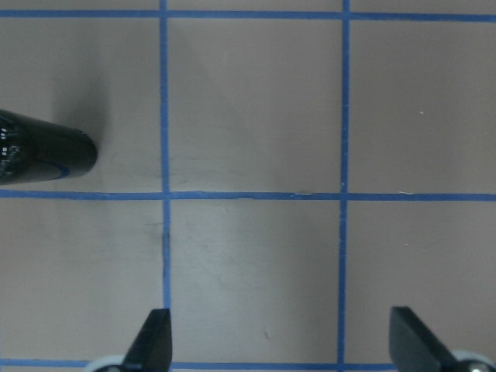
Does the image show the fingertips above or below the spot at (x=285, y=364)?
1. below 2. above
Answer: 2
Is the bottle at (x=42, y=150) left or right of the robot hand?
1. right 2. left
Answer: 2
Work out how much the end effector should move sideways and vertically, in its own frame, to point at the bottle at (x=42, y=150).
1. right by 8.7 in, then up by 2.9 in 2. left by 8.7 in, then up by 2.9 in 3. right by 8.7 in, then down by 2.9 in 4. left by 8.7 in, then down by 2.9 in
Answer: 2
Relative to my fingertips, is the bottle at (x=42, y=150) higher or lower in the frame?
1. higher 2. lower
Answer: 1
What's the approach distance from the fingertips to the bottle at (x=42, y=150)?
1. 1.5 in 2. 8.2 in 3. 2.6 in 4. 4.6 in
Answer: 2
